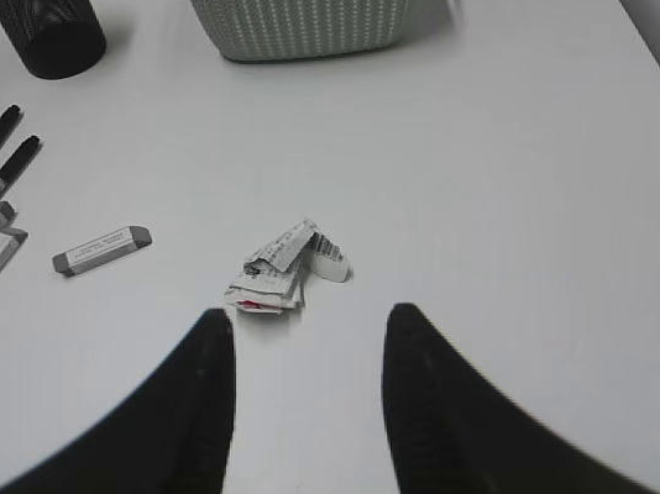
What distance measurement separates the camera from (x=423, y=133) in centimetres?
43.8

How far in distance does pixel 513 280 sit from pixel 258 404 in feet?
0.539

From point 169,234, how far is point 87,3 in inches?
9.40

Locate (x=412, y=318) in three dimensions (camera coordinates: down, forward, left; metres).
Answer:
(0.013, 0.113, -0.015)

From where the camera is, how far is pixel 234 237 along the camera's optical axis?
39.7 cm

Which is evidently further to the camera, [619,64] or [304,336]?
[619,64]

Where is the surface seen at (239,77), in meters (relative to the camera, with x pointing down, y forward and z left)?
(-0.140, 0.494, 0.075)

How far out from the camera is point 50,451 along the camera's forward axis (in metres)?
0.327

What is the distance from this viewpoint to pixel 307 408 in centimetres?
32.9

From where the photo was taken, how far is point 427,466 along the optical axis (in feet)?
0.295

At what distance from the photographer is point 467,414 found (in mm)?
82

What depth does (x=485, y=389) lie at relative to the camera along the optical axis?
9.0 centimetres

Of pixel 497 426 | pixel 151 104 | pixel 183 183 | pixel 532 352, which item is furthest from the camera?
pixel 151 104

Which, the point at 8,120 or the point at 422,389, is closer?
the point at 422,389

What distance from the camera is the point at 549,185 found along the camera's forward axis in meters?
0.402

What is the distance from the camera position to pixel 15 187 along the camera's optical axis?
1.444ft

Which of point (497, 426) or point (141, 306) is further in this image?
point (141, 306)

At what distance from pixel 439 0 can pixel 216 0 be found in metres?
0.201

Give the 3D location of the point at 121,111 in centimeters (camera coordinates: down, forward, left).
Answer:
(-10.9, 48.1, 16.7)

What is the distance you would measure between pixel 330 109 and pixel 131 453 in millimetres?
412

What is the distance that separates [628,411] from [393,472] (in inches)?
4.86

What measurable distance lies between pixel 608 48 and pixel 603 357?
26.7cm

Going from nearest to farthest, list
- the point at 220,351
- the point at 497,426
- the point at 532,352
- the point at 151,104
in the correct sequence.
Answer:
the point at 497,426
the point at 220,351
the point at 532,352
the point at 151,104
